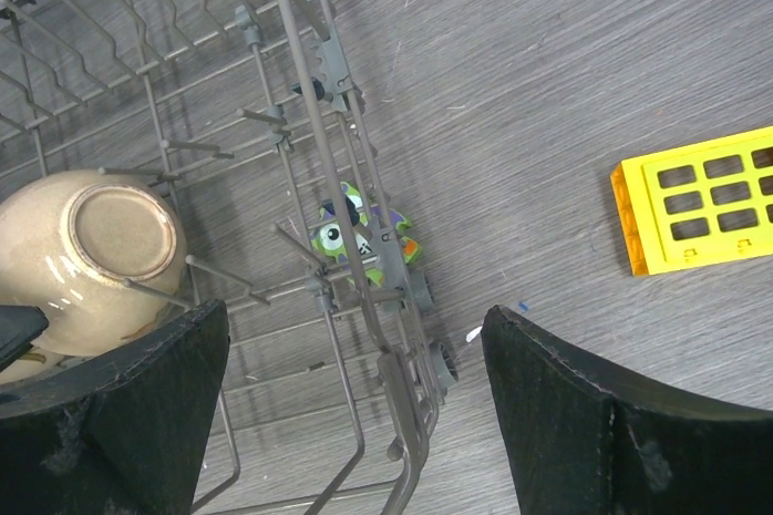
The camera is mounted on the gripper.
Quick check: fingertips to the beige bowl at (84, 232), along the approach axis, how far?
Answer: Around 89 millimeters
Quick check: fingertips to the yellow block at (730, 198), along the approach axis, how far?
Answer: Around 97 millimeters
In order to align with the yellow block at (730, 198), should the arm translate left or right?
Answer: Right
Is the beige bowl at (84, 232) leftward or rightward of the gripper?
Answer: Left
